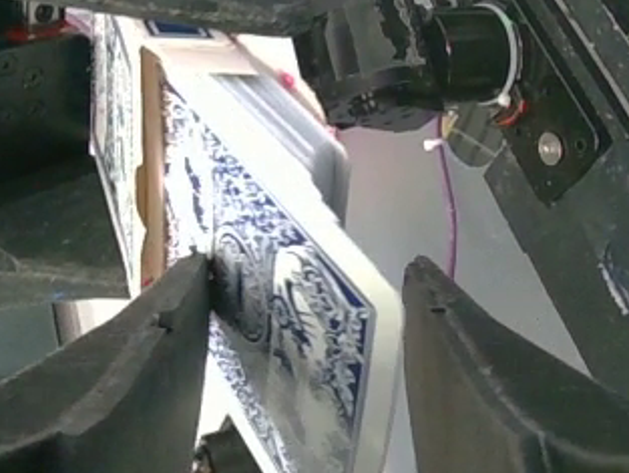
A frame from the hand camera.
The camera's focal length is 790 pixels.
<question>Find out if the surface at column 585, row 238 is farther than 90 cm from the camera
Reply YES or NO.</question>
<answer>NO</answer>
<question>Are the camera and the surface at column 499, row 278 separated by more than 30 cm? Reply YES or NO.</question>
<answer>YES</answer>
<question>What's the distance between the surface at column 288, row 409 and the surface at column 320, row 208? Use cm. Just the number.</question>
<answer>3.5</answer>
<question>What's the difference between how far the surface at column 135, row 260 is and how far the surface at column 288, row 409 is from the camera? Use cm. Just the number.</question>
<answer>4.7</answer>
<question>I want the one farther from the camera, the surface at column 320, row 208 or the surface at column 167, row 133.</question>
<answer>surface at column 167, row 133</answer>
